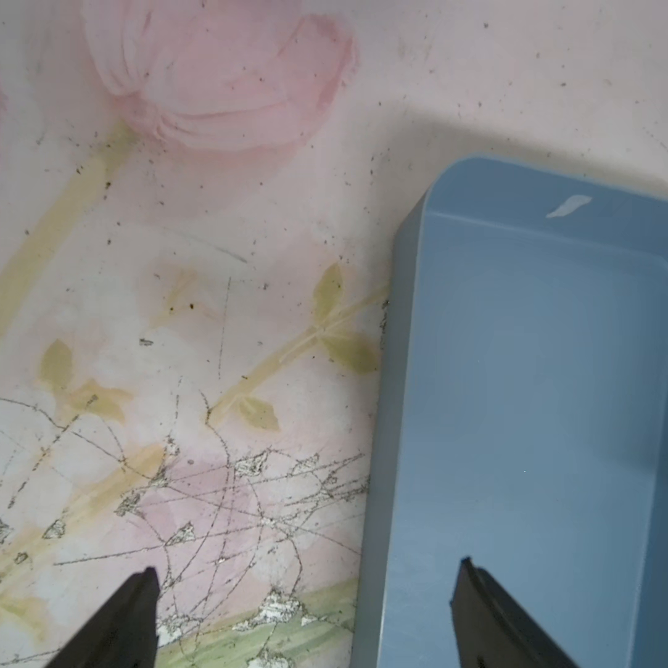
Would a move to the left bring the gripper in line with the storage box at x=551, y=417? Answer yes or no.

no

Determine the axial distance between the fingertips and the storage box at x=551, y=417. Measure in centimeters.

11.5

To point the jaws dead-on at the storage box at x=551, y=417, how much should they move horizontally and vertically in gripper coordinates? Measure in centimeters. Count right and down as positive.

12.4, 3.1

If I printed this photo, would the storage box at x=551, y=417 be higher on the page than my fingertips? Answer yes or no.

yes

